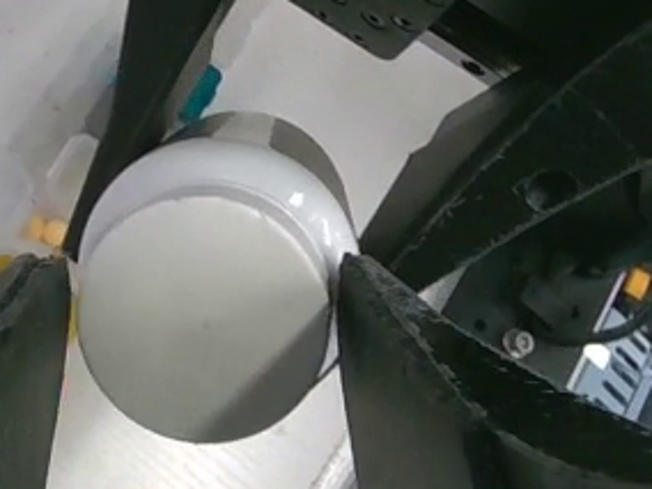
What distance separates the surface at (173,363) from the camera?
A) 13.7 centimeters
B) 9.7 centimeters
A)

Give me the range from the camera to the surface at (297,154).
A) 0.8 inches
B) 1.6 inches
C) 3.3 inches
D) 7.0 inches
D)

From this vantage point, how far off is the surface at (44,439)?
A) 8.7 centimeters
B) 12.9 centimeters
B)

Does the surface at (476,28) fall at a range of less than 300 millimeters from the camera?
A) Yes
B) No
A)

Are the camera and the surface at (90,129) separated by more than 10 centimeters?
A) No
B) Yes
B)

